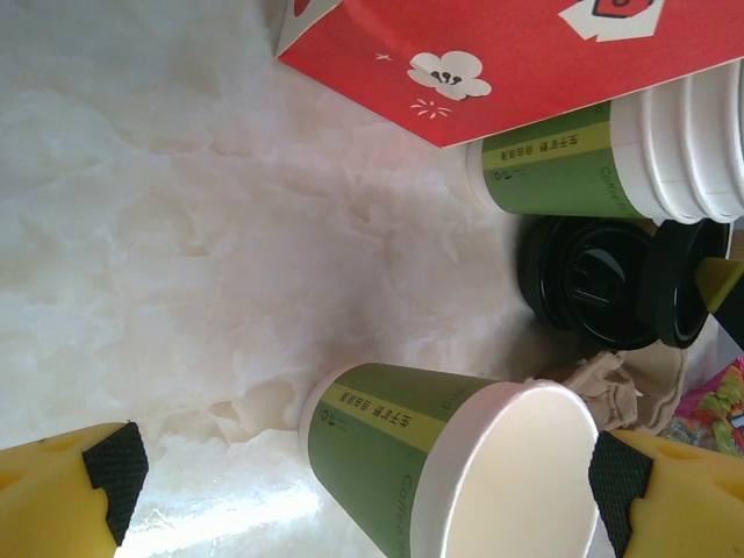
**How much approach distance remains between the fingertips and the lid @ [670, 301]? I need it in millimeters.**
147 mm

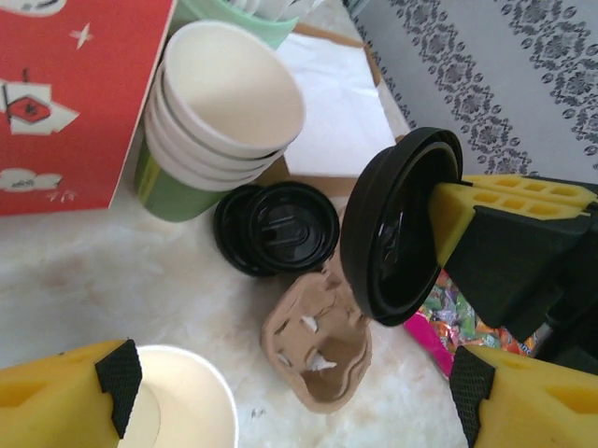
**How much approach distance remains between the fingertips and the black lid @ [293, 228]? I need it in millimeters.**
249 mm

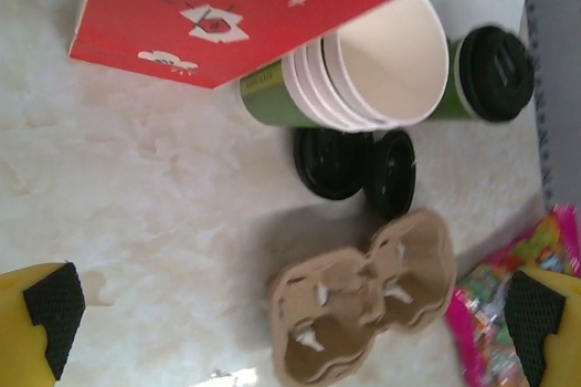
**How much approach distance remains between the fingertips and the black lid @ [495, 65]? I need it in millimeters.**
279 mm

